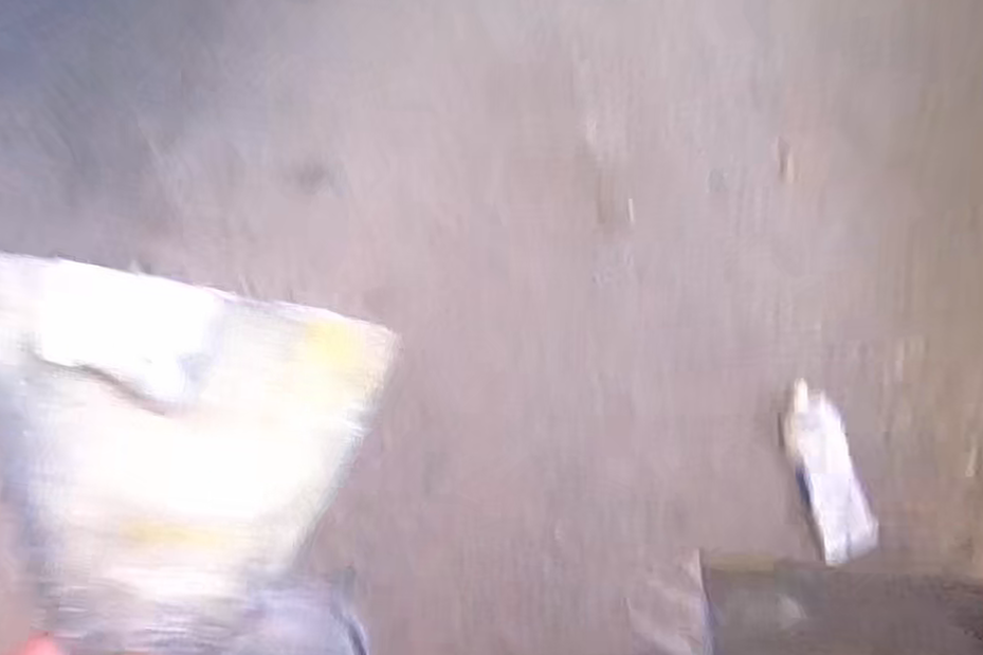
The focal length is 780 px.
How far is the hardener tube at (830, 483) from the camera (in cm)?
67.0
